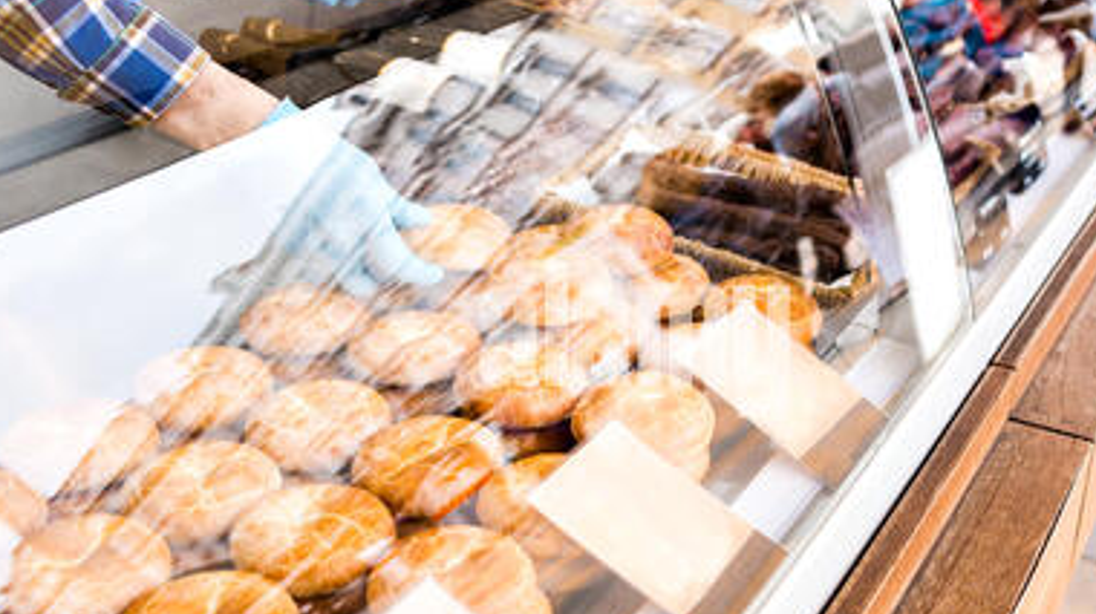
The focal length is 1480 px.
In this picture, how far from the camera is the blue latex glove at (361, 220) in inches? 37.5 inches
